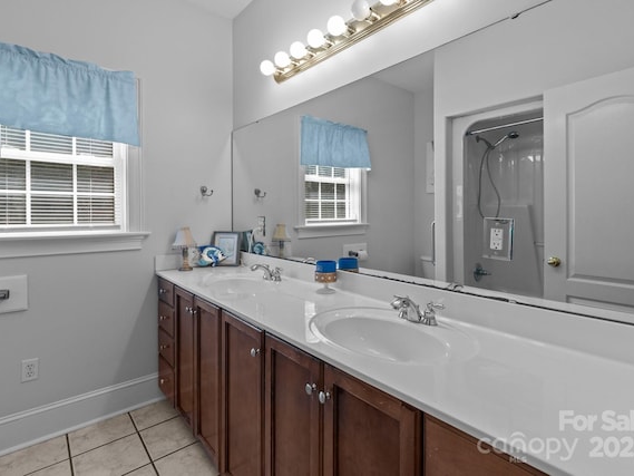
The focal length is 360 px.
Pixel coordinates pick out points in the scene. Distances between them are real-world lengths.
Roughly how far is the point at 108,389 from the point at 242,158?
5.55 feet

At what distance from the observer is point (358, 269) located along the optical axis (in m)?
1.72

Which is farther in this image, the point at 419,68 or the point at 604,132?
the point at 419,68

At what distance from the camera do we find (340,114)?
6.00 ft

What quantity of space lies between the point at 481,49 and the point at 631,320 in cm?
93

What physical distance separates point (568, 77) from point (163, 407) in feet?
8.58

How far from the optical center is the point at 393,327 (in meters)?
1.25

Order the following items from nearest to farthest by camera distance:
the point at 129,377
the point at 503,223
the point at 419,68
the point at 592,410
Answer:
the point at 592,410, the point at 503,223, the point at 419,68, the point at 129,377

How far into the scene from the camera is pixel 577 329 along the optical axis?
3.23 feet

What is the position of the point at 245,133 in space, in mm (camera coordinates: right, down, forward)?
(-498, -731, 2544)

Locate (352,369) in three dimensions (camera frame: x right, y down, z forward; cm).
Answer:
(9, 32, 88)

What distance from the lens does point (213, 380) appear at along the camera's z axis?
1.63m

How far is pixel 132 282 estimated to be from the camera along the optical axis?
7.45 feet

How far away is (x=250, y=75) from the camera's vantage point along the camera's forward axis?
249 centimetres

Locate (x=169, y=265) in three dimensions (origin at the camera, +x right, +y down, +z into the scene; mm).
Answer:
(-970, 184, 2404)

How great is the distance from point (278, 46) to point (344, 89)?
0.72 meters

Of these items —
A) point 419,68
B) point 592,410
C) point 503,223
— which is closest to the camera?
point 592,410

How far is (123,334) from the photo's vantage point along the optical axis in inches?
88.9

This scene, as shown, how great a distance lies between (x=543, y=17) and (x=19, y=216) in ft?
8.07

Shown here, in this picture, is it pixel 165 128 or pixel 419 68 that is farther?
pixel 165 128

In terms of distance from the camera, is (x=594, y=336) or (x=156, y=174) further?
(x=156, y=174)

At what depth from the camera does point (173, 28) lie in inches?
93.6

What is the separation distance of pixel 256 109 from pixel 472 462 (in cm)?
229
